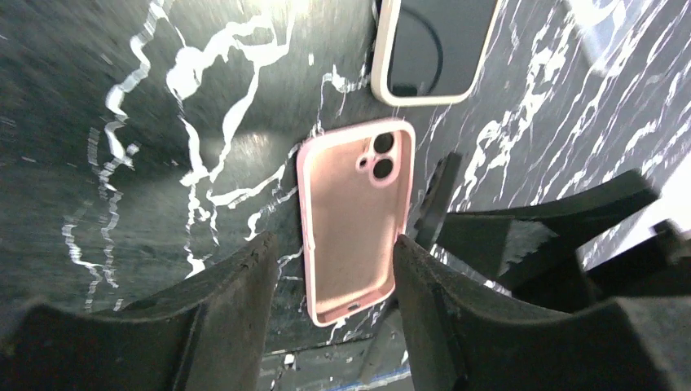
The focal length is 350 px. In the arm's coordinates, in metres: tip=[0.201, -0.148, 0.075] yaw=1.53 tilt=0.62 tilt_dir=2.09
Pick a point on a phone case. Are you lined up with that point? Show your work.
Phone case: at (399, 102)
Where the gripper would land if lowered vertically: (276, 179)
Offset right in the image ≈ 0.072 m
Offset up in the image ≈ 0.036 m
Image right, in the arm's axes = (cos(yaw), sin(yaw)) = (cos(1.53), sin(1.53)) = (0.041, 0.999)
Image up, in the arm's axes = (-sin(yaw), cos(yaw)) = (-0.999, 0.041)
Move = offset right × image right + offset up × image up = 0.072 × (0.041, 0.999) + 0.036 × (-0.999, 0.041) = (-0.033, 0.073) m
New position = tip + move = (0.201, -0.148) + (-0.033, 0.073) = (0.168, -0.075) m
Distance to move = √((-0.033)² + 0.073²) = 0.080 m
Lined up (within 0.02 m)? 0.080 ≥ 0.02, so no
